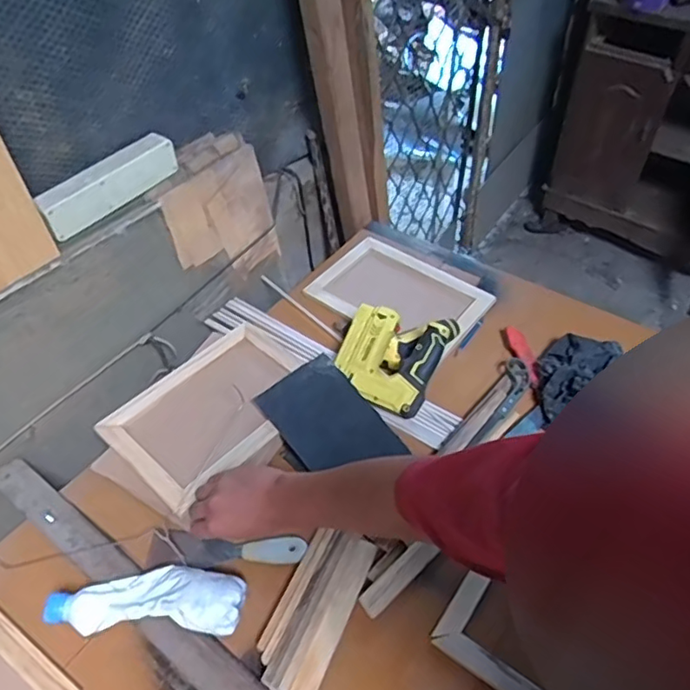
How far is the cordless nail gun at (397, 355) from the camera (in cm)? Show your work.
Opposite edges: (448, 318), (397, 416)
Physical size across the view: about 17.7 cm
Size in pixels = sqrt((448 - 397)^2 + (416 - 318)^2) = 110 px
Focal length: about 580 px
Depth = focal length * physical size / size in pixels = 580 * 17.7 / 110 = 93.3 cm
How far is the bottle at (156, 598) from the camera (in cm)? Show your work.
Opposite edges: (46, 600), (245, 600)
Physical size across the view: about 23.8 cm
Size in pixels = 245 - 46 = 199 px
Depth = focal length * physical size / size in pixels = 580 * 23.8 / 199 = 69.4 cm
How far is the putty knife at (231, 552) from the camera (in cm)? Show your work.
Opposite edges: (151, 547), (305, 553)
Physical size across the view: about 20.0 cm
Size in pixels = sqrt((305 - 151)^2 + (553 - 547)^2) = 154 px
Depth = focal length * physical size / size in pixels = 580 * 20.0 / 154 = 75.3 cm
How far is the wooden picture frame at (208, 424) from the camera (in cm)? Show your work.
Opposite edges: (122, 486), (295, 356)
Physical size across the view: about 33.0 cm
Size in pixels = sqrt((295 - 122)^2 + (486 - 356)^2) = 216 px
Depth = focal length * physical size / size in pixels = 580 * 33.0 / 216 = 88.6 cm
